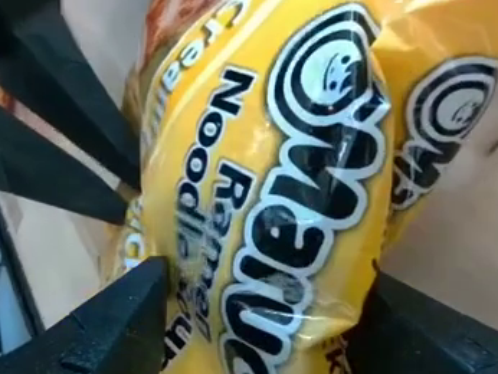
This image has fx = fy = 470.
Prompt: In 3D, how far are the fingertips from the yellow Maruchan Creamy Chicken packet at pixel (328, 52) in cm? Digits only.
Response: 5.5

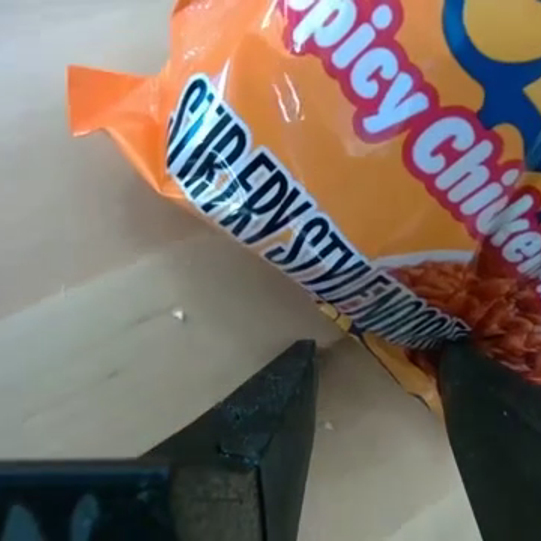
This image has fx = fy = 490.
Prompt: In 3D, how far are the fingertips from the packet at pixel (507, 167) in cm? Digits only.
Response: 5.5

